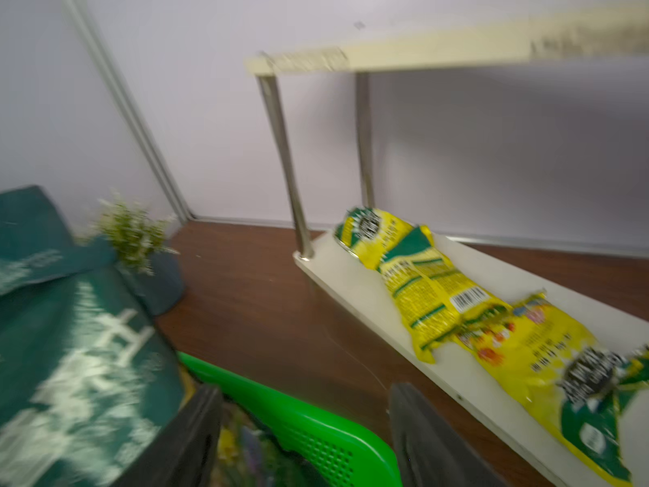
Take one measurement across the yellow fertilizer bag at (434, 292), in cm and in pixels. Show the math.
Actual size: about 12.3 cm
Edges: (398, 242), (460, 327)
Size in pixels = sqrt((460 - 398)^2 + (327 - 242)^2) = 105 px
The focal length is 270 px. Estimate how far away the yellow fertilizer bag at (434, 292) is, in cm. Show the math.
Distance = focal length * actual size / size in pixels = 270 * 12.3 / 105 = 31.6 cm
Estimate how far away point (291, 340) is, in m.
0.441
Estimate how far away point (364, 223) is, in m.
0.426
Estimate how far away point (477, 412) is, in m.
0.265
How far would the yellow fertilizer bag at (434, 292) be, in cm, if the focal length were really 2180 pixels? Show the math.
Distance = focal length * actual size / size in pixels = 2180 * 12.3 / 105 = 255.4 cm
